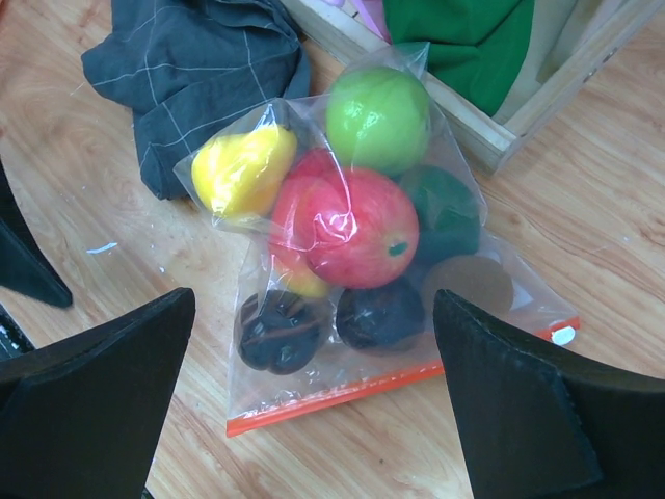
Q1. From the gripper, is the grey checked cloth seen at [192, 64] toward the left or right edge of the image?
(A) right
(B) left
A1. B

Q2. To get the yellow pear onto the grey checked cloth seen at [192, 64], is the required image direction down or up?
(A) up
(B) down
A2. A

Q3. Which way — left or right — should the gripper slide to avoid the yellow pear?
(A) left
(B) right
A3. B

Q4. Will the fingertips stop short of the grey checked cloth seen at [192, 64] if the gripper is pushed forward 49 centimeters?
(A) Yes
(B) No
A4. B

